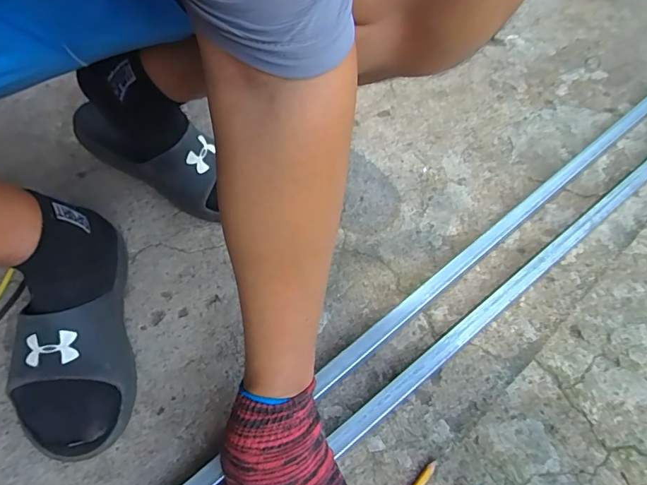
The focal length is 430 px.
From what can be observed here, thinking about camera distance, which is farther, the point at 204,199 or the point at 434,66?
the point at 204,199

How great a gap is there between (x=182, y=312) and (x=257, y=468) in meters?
0.232

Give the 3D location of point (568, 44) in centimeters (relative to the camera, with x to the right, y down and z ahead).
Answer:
(45.8, -36.9, 81.7)

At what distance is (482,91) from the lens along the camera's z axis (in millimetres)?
743

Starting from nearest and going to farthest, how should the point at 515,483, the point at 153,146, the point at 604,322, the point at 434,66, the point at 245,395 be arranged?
1. the point at 434,66
2. the point at 245,395
3. the point at 515,483
4. the point at 604,322
5. the point at 153,146

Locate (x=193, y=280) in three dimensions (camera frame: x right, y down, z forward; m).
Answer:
(-0.161, 0.048, 0.532)

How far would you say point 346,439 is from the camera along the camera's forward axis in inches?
15.86

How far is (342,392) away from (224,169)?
28.4 centimetres

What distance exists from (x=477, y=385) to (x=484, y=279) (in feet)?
0.450

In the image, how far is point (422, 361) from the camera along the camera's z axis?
446 millimetres

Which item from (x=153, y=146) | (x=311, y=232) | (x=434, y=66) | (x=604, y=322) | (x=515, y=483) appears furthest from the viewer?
(x=153, y=146)

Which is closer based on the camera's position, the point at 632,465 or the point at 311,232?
the point at 311,232

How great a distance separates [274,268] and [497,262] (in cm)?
35.8

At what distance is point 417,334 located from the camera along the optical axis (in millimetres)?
490

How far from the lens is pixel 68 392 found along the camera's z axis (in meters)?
0.411

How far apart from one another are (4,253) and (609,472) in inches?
22.68

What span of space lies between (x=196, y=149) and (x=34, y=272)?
0.240 meters

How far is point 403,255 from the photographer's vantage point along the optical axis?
554 mm

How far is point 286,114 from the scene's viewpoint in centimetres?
23.3

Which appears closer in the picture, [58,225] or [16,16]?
[16,16]

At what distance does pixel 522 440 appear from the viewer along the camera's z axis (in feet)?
1.364

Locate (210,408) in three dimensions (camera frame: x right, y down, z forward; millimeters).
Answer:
(-117, 172, 442)

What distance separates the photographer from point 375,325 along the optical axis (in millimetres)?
477
